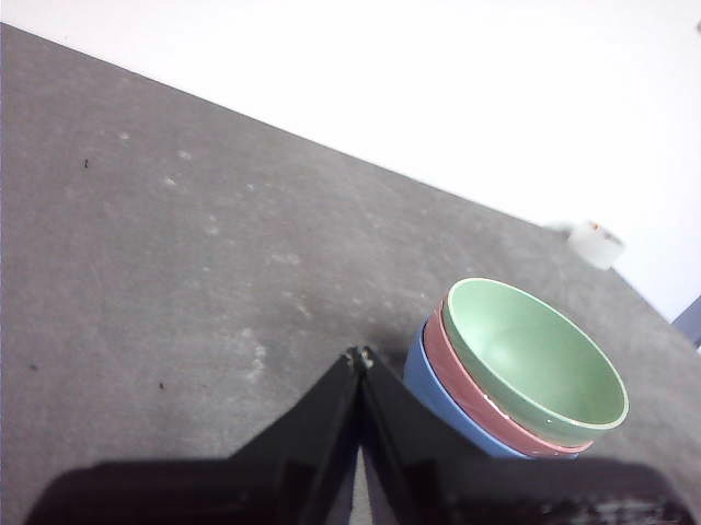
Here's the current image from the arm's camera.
Query: Point (360,130): less than 1000 mm from camera? Return a boolean.
Result: True
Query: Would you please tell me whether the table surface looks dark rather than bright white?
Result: Yes, the table surface looks dark grey.
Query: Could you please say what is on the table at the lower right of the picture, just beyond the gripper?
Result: It is a stack of three bowls in green, red and blue.
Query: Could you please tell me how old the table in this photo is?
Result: Sorry, the photo can't show that.
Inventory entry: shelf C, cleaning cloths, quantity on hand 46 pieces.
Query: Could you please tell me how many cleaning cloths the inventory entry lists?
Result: 46 pieces.
Query: Could you estimate how far the green bowl seen at (533,354) is from the camera?
Result: Around 441 mm.
Query: Please determine how far apart point (42,44) and the green bowl seen at (533,354) are.
Result: Around 681 mm.
